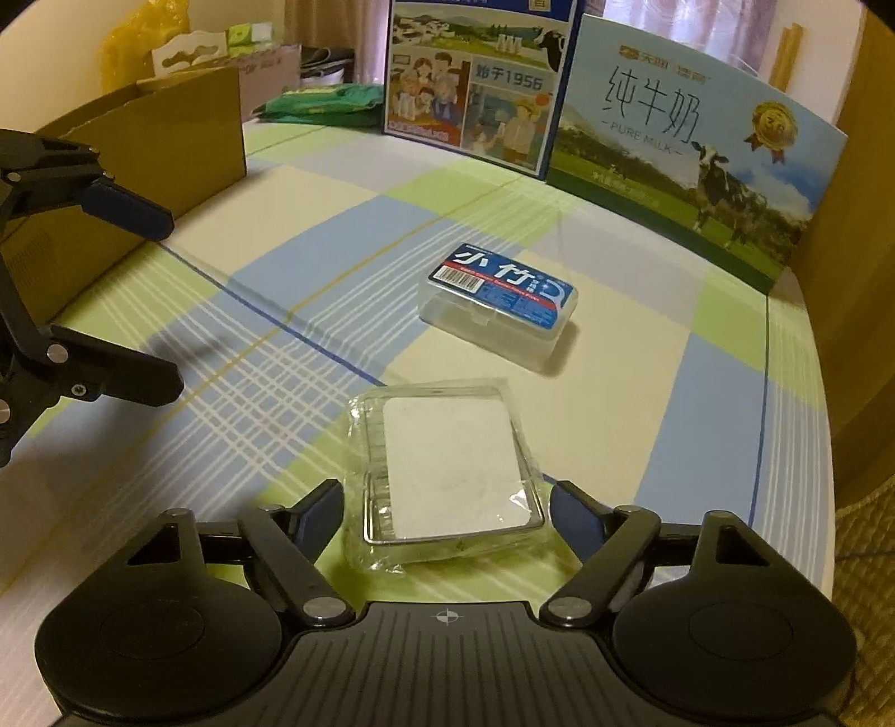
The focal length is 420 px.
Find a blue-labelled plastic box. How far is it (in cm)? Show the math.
Location: (497, 304)
Endpoints: (430, 273), (562, 332)
Span in the image = sqrt((562 - 430)**2 + (332 - 273)**2) = 145 px
Real span ~ 8.0 cm
Depth = focal length * real span / span in the image = 420 * 8.0 / 145 = 23.2 cm
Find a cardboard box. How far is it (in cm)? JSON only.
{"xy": [167, 146], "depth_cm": 25.9}
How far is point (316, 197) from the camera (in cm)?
34.4
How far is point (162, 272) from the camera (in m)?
0.263
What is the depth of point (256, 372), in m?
0.213
